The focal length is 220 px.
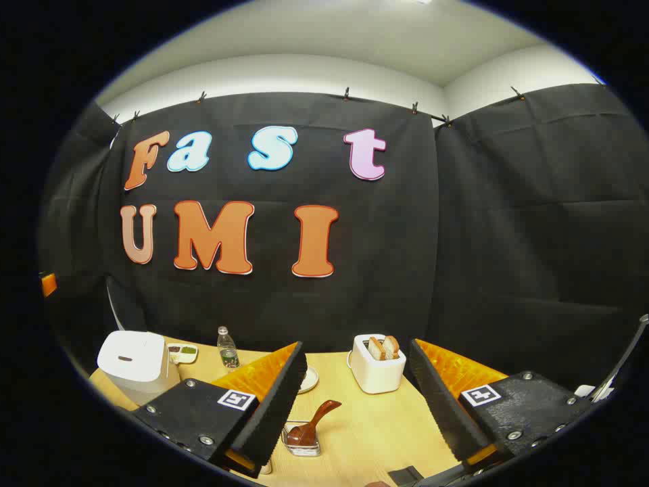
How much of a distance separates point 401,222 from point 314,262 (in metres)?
0.396

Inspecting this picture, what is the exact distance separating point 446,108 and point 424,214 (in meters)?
0.939

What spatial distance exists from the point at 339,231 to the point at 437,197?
48.9 centimetres

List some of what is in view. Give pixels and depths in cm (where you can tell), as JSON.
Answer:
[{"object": "white toaster", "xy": [378, 365], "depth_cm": 47.8}, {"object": "rice cooker", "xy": [130, 362]}, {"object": "brown wooden spoon", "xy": [316, 417]}, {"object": "small clear holder", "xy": [301, 444]}, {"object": "white plate", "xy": [309, 380]}, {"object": "small compartment tray", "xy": [181, 352]}]

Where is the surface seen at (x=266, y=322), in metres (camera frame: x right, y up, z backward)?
(-0.250, -0.366, -0.818)

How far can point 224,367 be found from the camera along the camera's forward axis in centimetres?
56.5

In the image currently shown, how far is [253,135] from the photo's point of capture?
0.773m

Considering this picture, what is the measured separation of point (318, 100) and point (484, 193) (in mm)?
850

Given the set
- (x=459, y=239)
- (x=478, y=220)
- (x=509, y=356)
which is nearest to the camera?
(x=509, y=356)

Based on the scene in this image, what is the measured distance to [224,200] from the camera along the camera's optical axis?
0.777 m

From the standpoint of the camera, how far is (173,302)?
0.774 meters

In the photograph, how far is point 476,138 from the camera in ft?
2.161

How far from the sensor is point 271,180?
792mm

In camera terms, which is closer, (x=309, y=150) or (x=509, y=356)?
(x=509, y=356)

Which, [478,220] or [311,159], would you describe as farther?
[311,159]

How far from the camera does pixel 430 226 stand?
2.823 feet

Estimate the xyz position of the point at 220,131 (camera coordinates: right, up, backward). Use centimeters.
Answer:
(-48.3, 55.5, -75.6)

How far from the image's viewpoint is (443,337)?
71.2 cm
